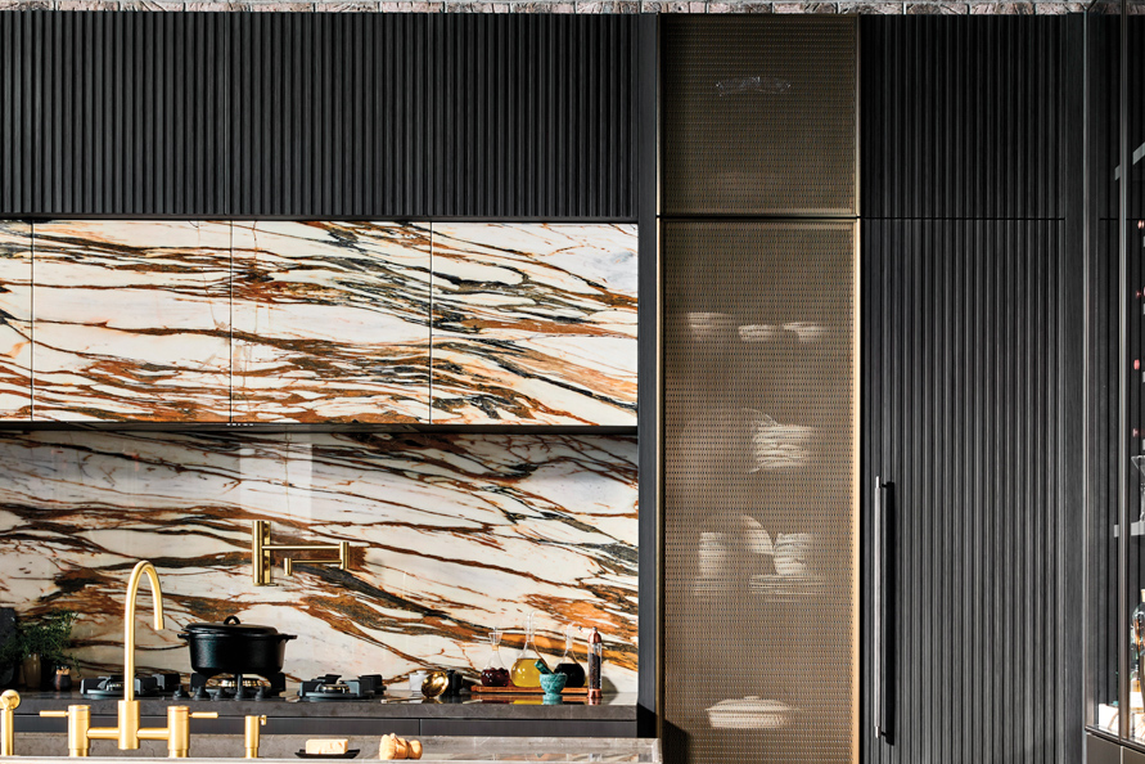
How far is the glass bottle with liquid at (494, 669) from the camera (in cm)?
447.7
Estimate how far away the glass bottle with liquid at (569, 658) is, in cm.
440.2
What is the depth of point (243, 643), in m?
4.129
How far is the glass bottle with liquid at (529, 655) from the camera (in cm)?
441.8
